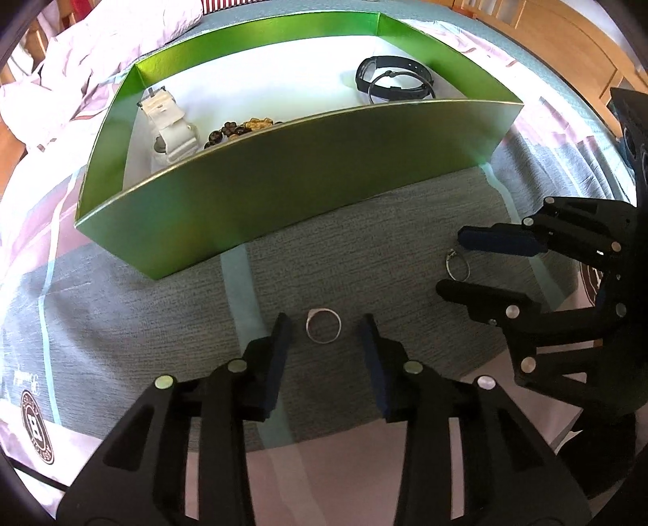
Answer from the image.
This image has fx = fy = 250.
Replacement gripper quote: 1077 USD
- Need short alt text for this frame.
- Black robot grippers over a bed with small rings and an open green box of accessories.
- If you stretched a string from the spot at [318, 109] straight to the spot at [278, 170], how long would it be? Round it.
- 5 inches
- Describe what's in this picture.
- A metallic green box holding a white watch, a beaded item and black bands sits on a grey and pink bed cover, with two silver rings in front of it and black gripper jaws reaching in.
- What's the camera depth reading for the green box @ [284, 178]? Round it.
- 4 inches
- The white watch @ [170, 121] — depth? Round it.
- 4 inches
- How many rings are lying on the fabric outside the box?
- There are two rings on the fabric.
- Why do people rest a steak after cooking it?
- Resting lets the juices settle, so less runs out when you cut it.
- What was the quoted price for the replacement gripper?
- The quote was 1077 USD.
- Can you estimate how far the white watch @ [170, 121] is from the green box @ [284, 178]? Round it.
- 3 inches
